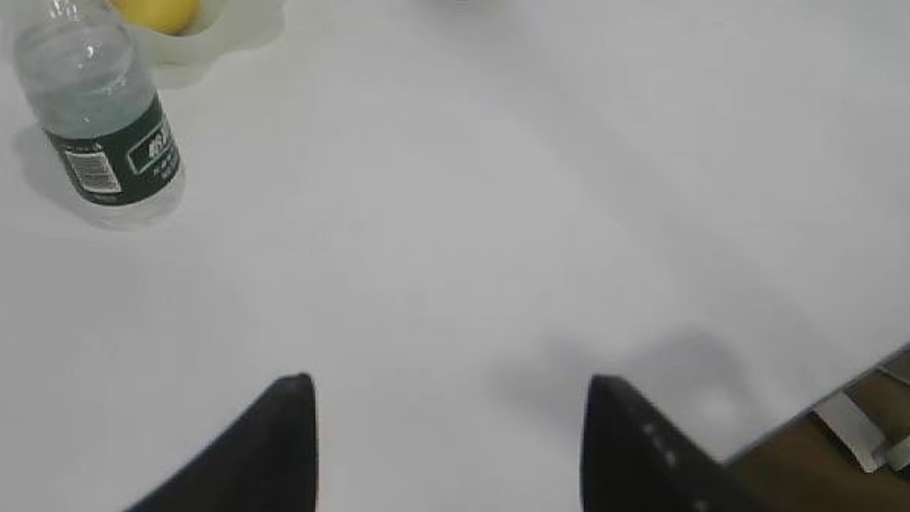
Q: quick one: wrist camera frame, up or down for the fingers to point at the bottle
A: up
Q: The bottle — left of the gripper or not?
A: yes
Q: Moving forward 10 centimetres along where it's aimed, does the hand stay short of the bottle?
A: yes
